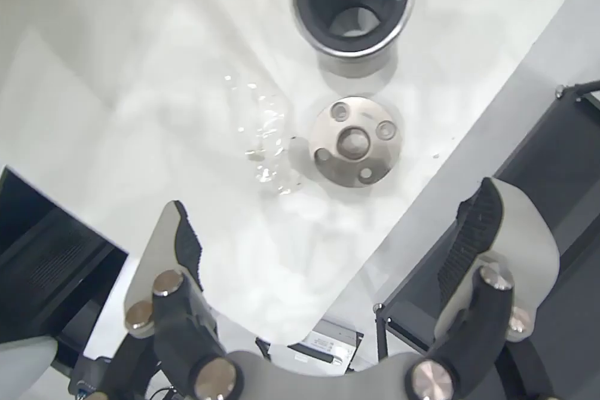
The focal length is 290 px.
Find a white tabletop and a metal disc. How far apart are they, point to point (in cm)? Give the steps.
White tabletop: pixel (112, 91), depth ~ 20.8 cm
Metal disc: pixel (354, 141), depth ~ 17.6 cm
Gap across the image ~ 18.5 cm
Depth gap = 20.8 - 17.6 = 3.2 cm
Distance = sqrt(gap across the image**2 + depth gap**2) = sqrt(18.5**2 + 3.2**2) = 18.8 cm
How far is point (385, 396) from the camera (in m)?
0.056
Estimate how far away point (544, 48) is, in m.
0.694
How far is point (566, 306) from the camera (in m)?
0.415
